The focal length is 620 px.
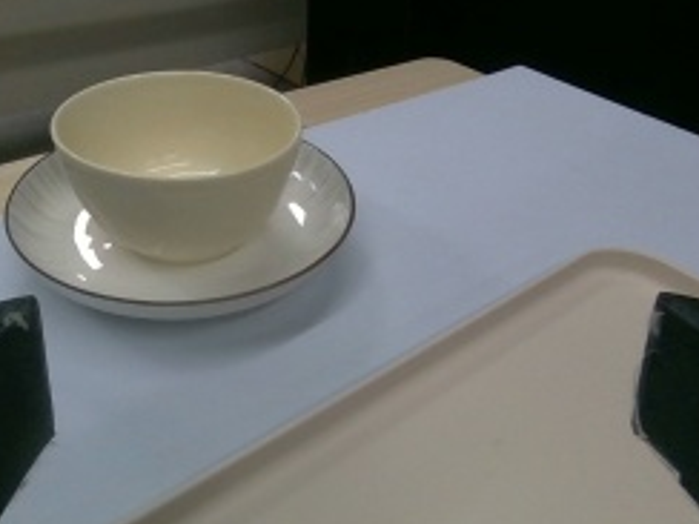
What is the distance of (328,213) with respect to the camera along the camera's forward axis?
0.337 meters

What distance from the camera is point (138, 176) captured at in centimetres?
24.8

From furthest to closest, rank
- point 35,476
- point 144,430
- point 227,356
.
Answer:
point 227,356 → point 144,430 → point 35,476

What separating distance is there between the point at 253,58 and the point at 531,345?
161.7 cm

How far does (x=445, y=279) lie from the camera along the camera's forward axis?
335 mm

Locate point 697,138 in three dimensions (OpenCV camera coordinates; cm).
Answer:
(26.5, -9.4, 51.2)

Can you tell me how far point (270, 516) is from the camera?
8.29 inches

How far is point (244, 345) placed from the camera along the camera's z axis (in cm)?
27.9

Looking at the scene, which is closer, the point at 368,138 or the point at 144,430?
the point at 144,430

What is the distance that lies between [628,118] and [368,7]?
2.706 feet

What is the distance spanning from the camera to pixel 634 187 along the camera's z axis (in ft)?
1.443

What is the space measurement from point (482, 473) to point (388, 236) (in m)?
0.157

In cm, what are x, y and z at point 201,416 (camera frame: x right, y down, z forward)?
(-6.0, 6.3, 24.6)

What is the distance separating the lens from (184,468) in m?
0.226

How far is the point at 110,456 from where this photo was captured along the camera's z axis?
8.84 inches

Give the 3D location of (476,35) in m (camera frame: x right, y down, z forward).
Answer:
(0.206, -0.372, 1.060)

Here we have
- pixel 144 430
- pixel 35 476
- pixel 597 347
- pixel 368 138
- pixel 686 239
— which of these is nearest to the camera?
pixel 35 476

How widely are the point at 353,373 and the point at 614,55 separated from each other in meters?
0.788

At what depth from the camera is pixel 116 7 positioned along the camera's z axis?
140.6 cm

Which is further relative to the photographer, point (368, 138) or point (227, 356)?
point (368, 138)

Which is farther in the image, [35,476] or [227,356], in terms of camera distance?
[227,356]

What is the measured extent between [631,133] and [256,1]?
4.513 feet

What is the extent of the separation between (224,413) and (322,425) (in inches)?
1.63
